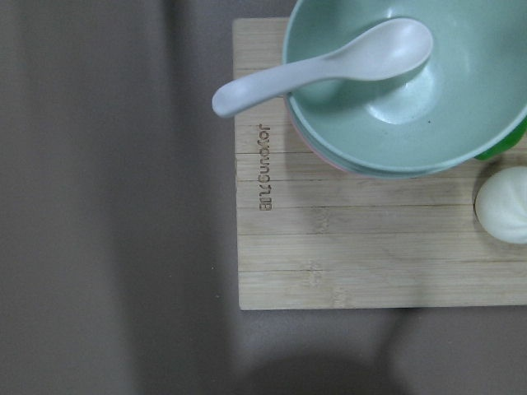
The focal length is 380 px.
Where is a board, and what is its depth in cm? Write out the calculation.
Location: (346, 248)
Edge pixels: (236, 204), (472, 201)
Apparent span = √((472 - 236)² + (204 - 201)²) = 236 px
Real span ≈ 19.6 cm
Distance = focal length × real span / apparent span = 380 × 19.6 / 236 = 31.6 cm
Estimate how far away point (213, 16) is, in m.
0.317
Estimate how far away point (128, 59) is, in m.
0.320
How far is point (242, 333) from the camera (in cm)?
33.0
